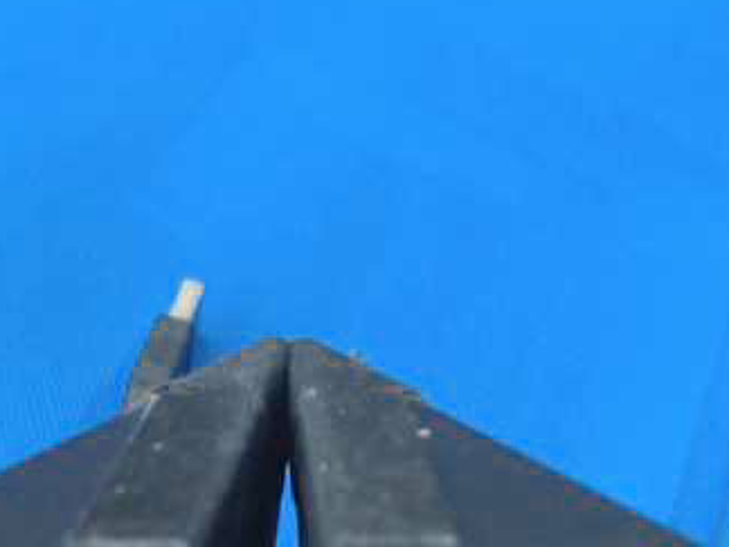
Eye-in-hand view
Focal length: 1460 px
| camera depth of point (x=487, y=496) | 93 millimetres |
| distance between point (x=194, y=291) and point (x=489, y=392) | 62 millimetres |
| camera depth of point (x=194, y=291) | 287 millimetres |
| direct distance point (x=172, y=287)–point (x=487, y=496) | 202 millimetres |
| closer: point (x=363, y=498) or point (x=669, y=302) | point (x=363, y=498) |
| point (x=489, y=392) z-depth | 290 millimetres |
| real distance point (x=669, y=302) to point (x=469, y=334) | 49 millimetres |
